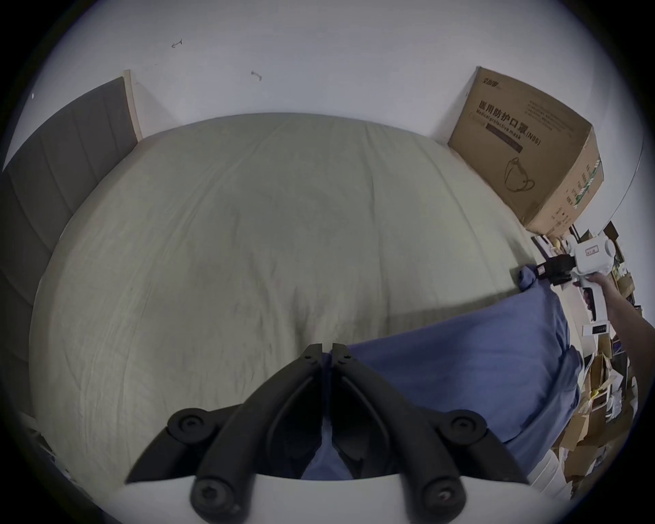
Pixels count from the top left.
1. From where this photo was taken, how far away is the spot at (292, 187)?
The depth is 11.6 inches.
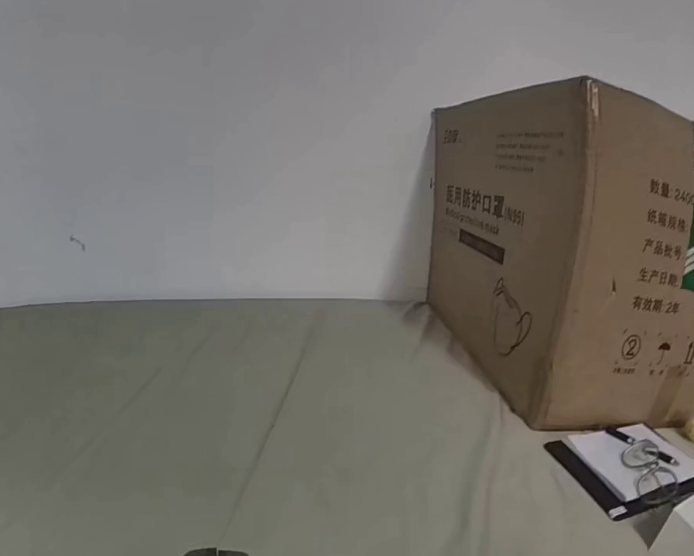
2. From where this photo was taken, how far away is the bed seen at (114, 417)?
The depth is 20.8 inches.
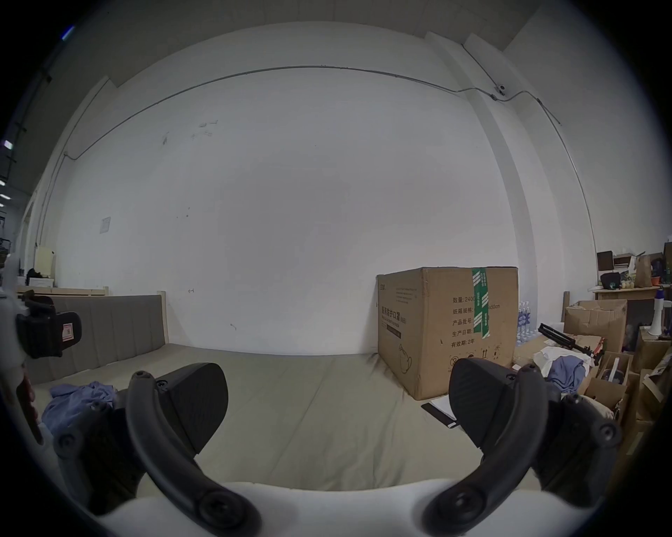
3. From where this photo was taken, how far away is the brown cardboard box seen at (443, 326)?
The depth is 24.2 inches.
